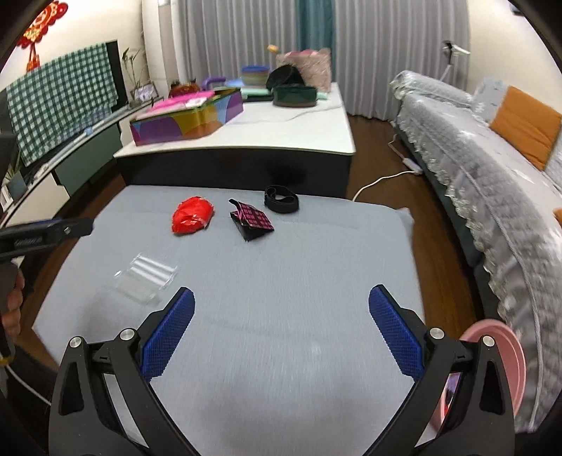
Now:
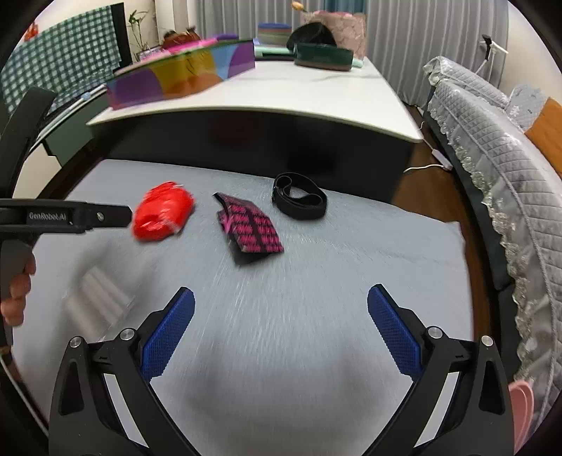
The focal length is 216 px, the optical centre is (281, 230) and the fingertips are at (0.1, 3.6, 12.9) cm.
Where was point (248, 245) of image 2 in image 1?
[253, 225]
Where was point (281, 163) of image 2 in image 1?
[267, 180]
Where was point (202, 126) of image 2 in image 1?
[213, 159]
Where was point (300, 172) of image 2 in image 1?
[280, 184]
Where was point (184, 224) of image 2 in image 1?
[209, 221]
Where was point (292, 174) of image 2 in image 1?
[276, 186]
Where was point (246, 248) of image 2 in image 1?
[252, 226]
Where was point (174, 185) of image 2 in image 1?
[199, 198]
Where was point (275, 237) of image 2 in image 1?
[268, 222]
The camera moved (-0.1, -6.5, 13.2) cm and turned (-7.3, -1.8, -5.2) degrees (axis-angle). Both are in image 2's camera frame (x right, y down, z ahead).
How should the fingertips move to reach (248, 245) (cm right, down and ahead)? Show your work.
Same point in image 1: (253, 225)
Lens distortion: small
Corrected for the turn = (253, 225) rotated by (7.3, 1.8, 5.2) degrees = (261, 195)
Parallax in y = 195 - 245 = -50 px
Pixels from centre = 195 - 230 = -35 px
Depth = (focal length × move down - pixels from centre × move ahead) / parallax = (216 × (-6.5) - (-35) × 13.2) / (-50) = (-1404 - (-462)) / (-50) = -942 / (-50) = 18.8 cm
Right of the camera = (x - centre x) × depth / focal length = (248 - 281) × 18.8 / 216 = -2.9 cm
Down from the camera = (y - centre y) × depth / focal length = (245 - 230) × 18.8 / 216 = 1.3 cm
From the fingertips = (right, down, depth) - fingertips = (-2.9, 1.3, 18.8) - (0.1, 3.6, 12.9) = (-3.0, -2.3, 5.9) cm
Between the fingers? no
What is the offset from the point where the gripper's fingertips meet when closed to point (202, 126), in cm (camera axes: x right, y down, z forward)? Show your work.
Same point in image 1: (213, 159)
Lens distortion: too large to triangulate
Depth ≈ 23.9 cm
Right of the camera ≈ -10.0 cm
Down from the camera ≈ -13.2 cm
From the fingertips = (right, down, depth) - fingertips = (-10.0, -13.2, 23.9) - (0.1, 3.6, 12.9) = (-10.1, -16.8, 11.0) cm
Between the fingers? no
